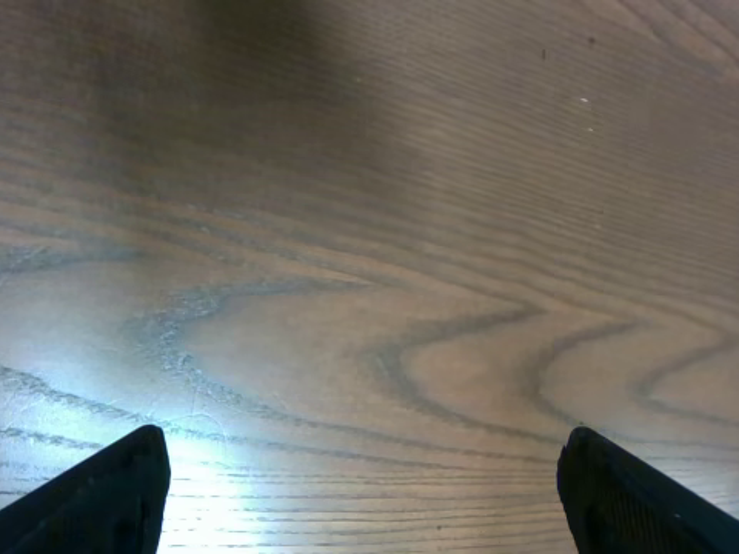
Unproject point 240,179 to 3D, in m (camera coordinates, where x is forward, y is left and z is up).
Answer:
(0.224, 0.058, 0.044)

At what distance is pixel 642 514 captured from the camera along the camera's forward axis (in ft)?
0.22

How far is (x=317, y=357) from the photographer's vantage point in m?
0.24

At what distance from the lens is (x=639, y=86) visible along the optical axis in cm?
31.3

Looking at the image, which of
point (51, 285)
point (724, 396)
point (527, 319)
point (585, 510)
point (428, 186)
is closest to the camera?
point (585, 510)

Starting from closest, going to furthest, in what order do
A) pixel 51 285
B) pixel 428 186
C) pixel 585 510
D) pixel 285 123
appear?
pixel 585 510, pixel 51 285, pixel 285 123, pixel 428 186

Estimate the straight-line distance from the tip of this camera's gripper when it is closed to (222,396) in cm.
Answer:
15.0

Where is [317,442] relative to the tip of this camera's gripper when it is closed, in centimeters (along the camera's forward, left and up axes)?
(15.3, 2.3, -4.9)

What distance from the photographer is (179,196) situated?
0.21 meters

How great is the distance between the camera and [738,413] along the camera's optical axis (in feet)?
1.24

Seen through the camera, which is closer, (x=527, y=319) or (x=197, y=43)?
(x=197, y=43)

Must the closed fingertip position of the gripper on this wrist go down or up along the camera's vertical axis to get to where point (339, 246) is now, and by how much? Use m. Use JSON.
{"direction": "up", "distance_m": 0.048}

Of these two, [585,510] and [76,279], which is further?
[76,279]

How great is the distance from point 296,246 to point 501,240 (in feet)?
0.38

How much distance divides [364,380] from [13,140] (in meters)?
0.18

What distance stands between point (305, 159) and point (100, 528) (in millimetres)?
186

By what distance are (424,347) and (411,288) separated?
1.28 inches

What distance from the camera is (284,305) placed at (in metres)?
0.24

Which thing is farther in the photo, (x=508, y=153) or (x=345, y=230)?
(x=508, y=153)

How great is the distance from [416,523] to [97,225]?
0.22 m

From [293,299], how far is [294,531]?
0.383 feet

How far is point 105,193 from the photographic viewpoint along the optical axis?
0.666 ft

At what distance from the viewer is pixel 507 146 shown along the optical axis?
0.28m

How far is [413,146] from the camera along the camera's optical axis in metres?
0.26

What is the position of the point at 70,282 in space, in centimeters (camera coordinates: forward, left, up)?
(20.0, 12.2, -0.2)

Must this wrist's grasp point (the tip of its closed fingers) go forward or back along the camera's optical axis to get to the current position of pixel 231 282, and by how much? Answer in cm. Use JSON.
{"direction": "forward", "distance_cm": 13.1}

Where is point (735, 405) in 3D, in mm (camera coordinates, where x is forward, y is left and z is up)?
(375, -273, -96)
